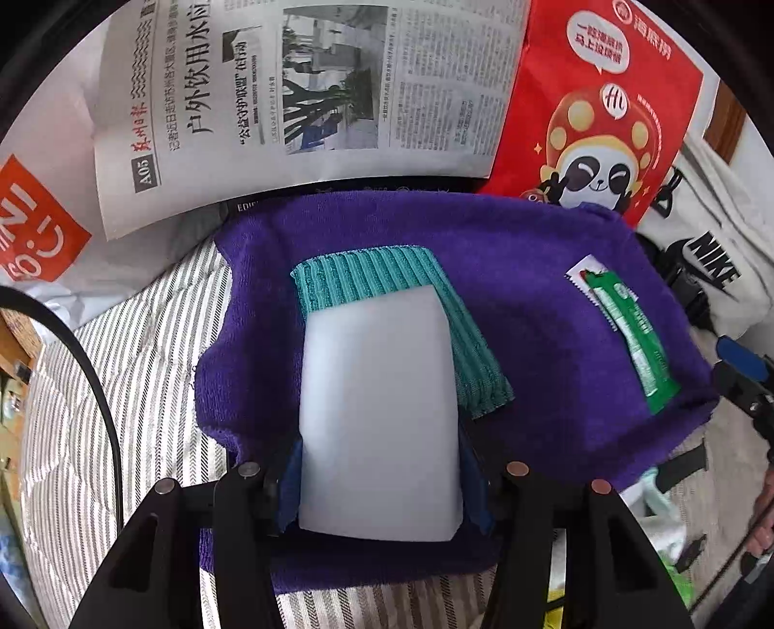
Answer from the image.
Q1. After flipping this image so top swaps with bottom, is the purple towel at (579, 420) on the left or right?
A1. right

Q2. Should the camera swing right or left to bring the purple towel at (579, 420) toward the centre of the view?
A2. right

